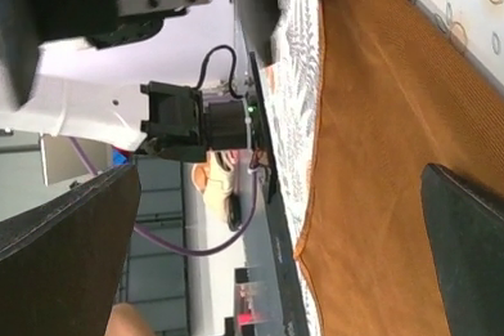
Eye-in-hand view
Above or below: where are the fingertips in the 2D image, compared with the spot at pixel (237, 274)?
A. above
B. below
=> A. above
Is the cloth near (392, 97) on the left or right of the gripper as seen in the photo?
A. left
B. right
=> B. right
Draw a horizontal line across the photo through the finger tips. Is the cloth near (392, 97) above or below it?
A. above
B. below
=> A. above
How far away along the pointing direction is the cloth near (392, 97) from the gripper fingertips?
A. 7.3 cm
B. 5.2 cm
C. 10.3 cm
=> B. 5.2 cm
